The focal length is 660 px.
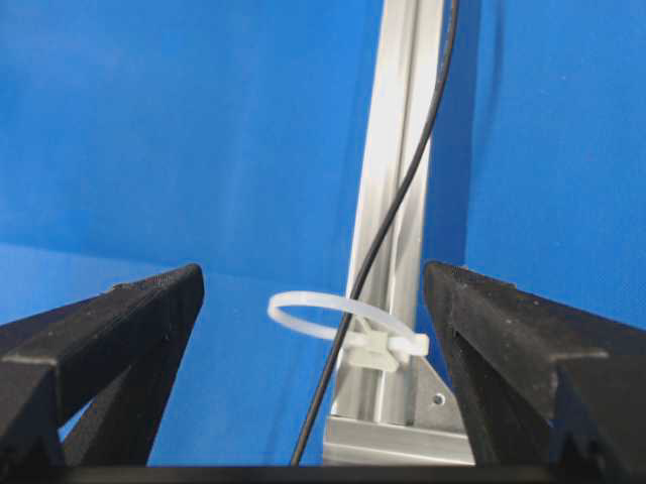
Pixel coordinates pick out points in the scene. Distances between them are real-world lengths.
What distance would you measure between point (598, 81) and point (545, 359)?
29.5 cm

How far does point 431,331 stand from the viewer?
29.3 centimetres

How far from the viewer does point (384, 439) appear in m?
0.250

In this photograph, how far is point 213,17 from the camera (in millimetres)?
363

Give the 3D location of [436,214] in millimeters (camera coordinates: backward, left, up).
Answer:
(-315, -56, 18)

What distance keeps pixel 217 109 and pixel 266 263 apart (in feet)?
0.298

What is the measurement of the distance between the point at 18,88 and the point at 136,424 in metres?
0.289

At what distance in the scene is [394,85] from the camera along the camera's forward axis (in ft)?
1.015

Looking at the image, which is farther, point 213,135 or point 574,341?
point 213,135

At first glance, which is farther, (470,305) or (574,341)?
(470,305)

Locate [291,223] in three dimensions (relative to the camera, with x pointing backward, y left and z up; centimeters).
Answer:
(-31.7, 1.3, 1.4)

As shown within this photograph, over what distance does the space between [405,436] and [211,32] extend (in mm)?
238

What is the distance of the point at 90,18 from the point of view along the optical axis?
36.6 cm

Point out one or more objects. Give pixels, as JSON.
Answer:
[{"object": "wire", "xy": [389, 216]}]

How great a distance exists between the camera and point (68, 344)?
9.0cm

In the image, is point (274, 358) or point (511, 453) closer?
point (511, 453)

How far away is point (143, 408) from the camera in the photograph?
124mm

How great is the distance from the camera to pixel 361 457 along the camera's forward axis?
25.1cm
